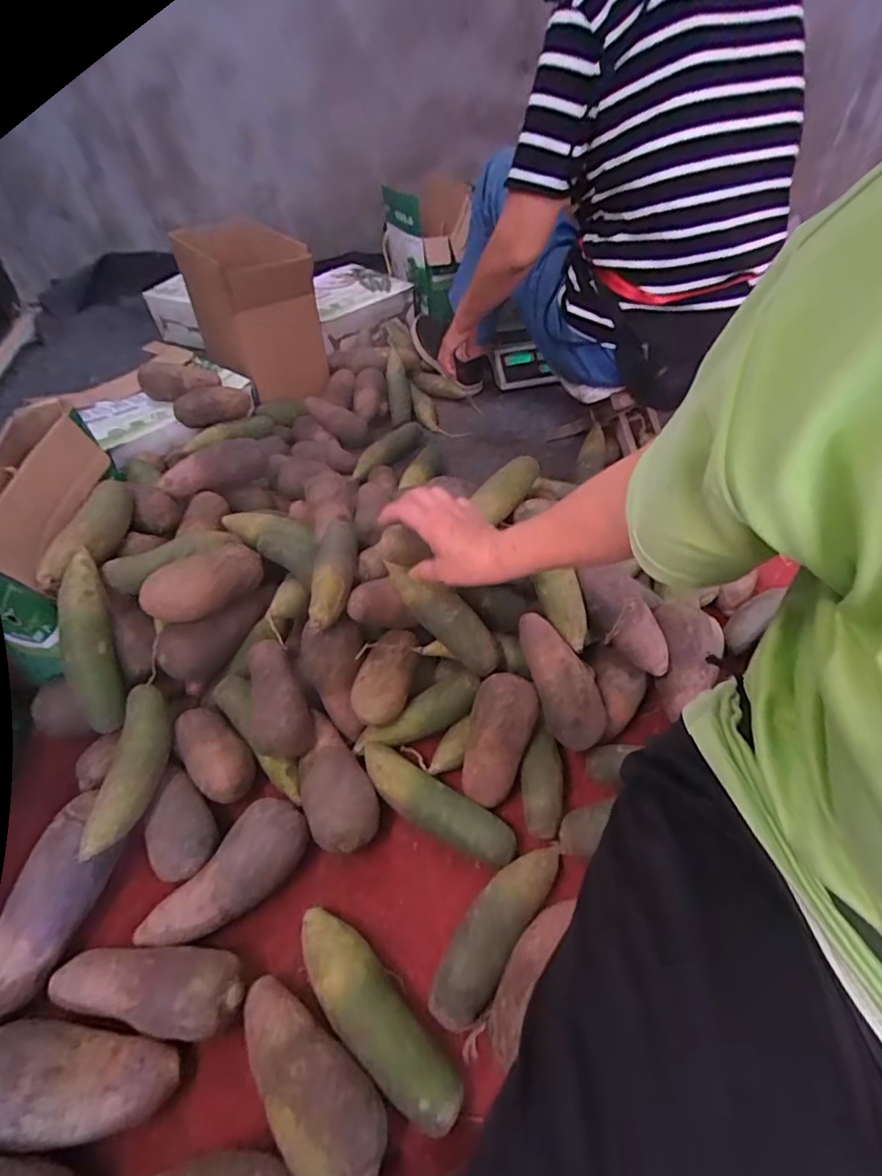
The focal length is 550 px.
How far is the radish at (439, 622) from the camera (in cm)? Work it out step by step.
Edge pixels: (387, 561), (496, 670)
Physical span ≈ 18.4 cm
Span in pixels = sqrt((496 - 387)^2 + (670 - 561)^2) = 154 px
Distance from the camera = focal length * physical span / span in pixels = 550 * 18.4 / 154 = 65.7 cm
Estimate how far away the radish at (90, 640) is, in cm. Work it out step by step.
Edge pixels: (75, 552), (110, 734)
Physical span ≈ 22.5 cm
Span in pixels = sqrt((110 - 75)^2 + (734 - 552)^2) = 185 px
Distance from the camera = focal length * physical span / span in pixels = 550 * 22.5 / 185 = 66.9 cm
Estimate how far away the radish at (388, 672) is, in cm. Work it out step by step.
Edge pixels: (401, 630), (368, 726)
Physical span ≈ 12.8 cm
Span in pixels = sqrt((401 - 368)^2 + (726 - 630)^2) = 102 px
Distance from the camera = focal length * physical span / span in pixels = 550 * 12.8 / 102 = 69.0 cm
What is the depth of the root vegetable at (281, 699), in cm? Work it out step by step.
Edge pixels: (276, 641), (278, 759)
Physical span ≈ 14.6 cm
Span in pixels = sqrt((278 - 276)^2 + (759 - 641)^2) = 118 px
Distance from the camera = focal length * physical span / span in pixels = 550 * 14.6 / 118 = 68.1 cm
